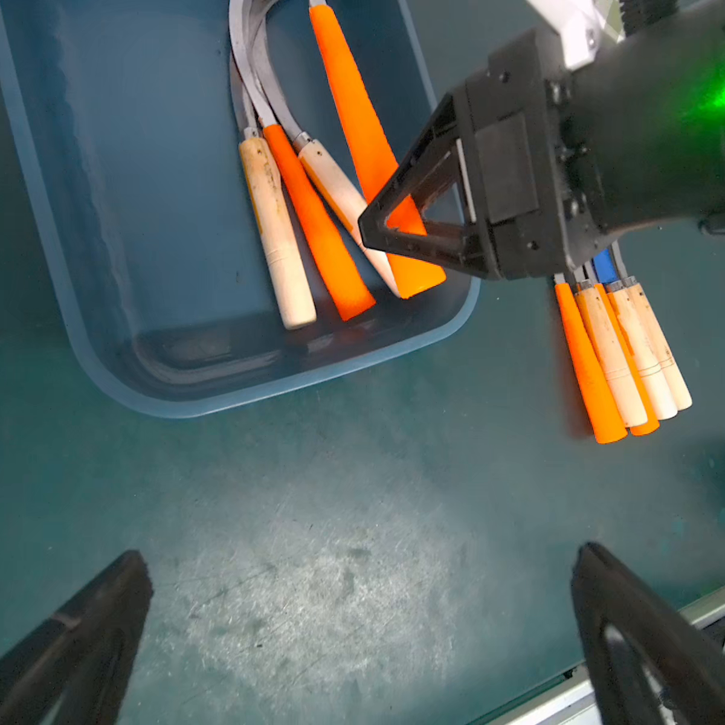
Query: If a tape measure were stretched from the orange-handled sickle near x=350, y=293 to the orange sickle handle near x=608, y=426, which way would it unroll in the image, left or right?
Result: right
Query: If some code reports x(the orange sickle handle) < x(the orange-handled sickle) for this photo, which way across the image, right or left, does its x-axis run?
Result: left
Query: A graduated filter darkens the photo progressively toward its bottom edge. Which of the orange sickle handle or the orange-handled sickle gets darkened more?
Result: the orange sickle handle
